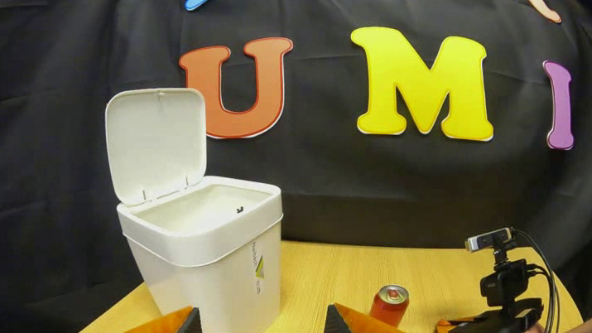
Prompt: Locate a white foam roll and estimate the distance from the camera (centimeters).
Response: not in the image

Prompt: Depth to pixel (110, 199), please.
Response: 66.5 cm

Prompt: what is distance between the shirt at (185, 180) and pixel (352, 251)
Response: not in the image

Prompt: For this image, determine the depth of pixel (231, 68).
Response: 63.2 cm

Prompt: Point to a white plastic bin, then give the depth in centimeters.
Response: (207, 262), 26.4 cm

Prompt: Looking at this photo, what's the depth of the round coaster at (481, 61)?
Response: can't see any round coaster

